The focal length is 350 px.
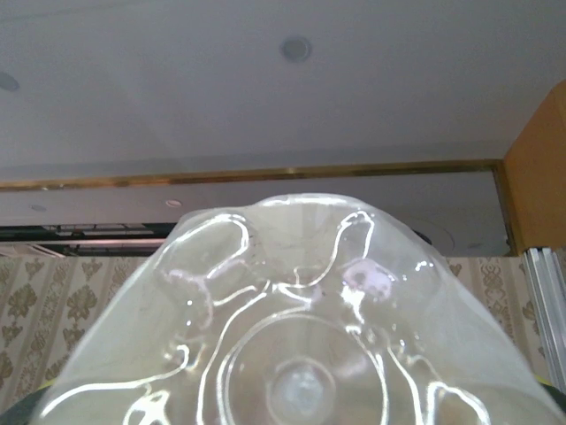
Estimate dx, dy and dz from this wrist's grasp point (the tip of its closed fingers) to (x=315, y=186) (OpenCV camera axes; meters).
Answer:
(0.215, -0.224, 2.433)

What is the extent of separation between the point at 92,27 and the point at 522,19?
1.73 metres

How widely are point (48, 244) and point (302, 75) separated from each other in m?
3.53

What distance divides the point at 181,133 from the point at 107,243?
214.7 centimetres

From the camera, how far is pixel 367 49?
1.47 meters

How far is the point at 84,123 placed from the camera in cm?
207.2

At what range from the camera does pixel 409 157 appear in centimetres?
224.6

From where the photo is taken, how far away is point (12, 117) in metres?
2.04

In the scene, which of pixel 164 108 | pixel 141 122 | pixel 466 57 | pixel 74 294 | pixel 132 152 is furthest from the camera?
pixel 132 152

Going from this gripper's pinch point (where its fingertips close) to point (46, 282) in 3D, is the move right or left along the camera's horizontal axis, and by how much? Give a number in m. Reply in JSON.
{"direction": "left", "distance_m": 0.511}

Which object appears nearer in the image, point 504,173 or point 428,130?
point 428,130

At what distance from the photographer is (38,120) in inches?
81.27

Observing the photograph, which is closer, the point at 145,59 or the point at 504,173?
the point at 145,59

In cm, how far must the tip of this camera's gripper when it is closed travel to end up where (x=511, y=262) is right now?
63.8

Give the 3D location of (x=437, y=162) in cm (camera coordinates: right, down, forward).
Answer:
(100.7, -32.9, 228.0)

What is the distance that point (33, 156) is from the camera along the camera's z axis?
2.45 metres

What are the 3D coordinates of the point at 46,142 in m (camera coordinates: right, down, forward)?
(-1.594, -0.466, 2.275)

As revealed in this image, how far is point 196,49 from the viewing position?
1.52 m

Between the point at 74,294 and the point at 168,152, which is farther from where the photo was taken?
the point at 168,152

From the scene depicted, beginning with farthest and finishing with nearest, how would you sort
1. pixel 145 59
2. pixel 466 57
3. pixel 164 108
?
1. pixel 164 108
2. pixel 145 59
3. pixel 466 57

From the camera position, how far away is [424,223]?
2.70 metres

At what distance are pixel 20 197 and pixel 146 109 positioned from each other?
1.96 meters

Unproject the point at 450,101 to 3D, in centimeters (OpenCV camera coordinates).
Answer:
(83.8, -56.2, 173.9)

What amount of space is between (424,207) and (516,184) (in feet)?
2.26

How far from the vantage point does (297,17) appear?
1343 millimetres

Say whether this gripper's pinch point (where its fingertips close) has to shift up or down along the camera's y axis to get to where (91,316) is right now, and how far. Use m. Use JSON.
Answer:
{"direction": "down", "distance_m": 0.171}

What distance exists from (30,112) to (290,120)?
1.52 metres
